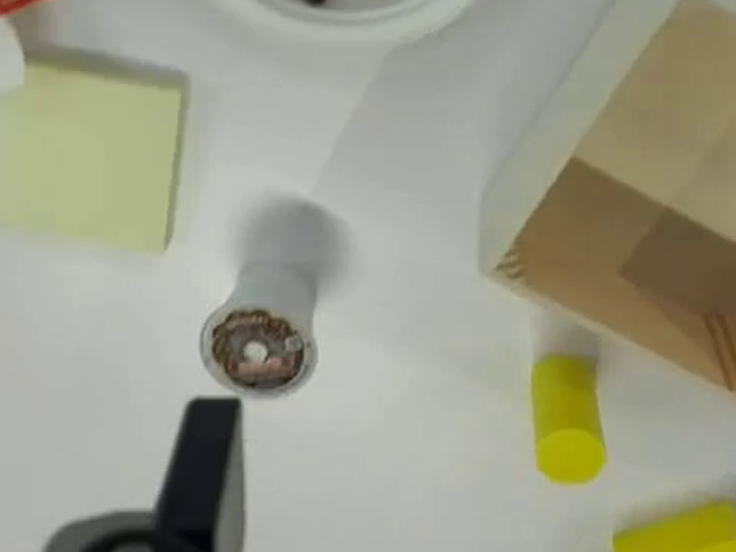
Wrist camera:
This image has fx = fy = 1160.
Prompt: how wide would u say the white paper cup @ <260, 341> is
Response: 4.7cm

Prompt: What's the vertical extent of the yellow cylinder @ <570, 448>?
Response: 6.5cm

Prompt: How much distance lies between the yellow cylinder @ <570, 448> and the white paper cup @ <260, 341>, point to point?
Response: 13.7cm

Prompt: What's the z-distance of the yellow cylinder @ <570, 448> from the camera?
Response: 48.0cm

